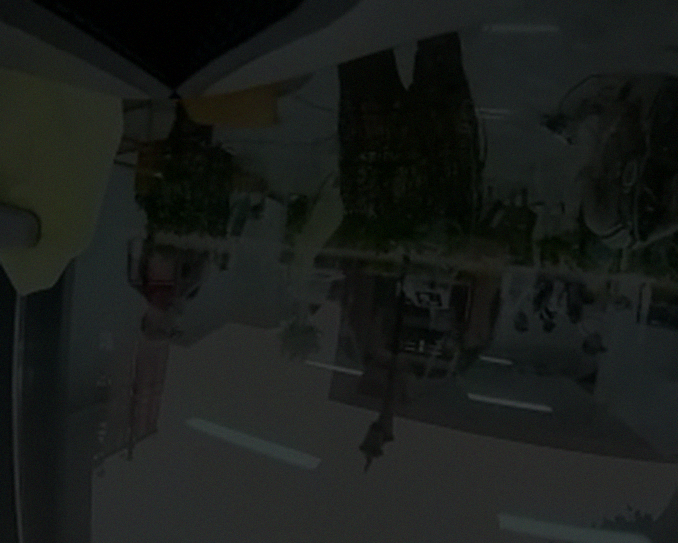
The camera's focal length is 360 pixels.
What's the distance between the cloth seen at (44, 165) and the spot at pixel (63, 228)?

4.0 centimeters

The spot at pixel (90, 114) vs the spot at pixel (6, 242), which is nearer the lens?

the spot at pixel (6, 242)

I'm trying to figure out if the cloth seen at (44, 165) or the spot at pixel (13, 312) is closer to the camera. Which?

the cloth seen at (44, 165)

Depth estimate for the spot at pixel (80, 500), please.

67.8 centimeters

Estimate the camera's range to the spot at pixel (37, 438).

57.1 centimeters

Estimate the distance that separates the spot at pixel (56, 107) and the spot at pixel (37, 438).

79.9 centimeters

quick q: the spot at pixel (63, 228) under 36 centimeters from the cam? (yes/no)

yes

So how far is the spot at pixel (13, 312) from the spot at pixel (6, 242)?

58.1 centimeters

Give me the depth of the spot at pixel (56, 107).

15.3 centimeters

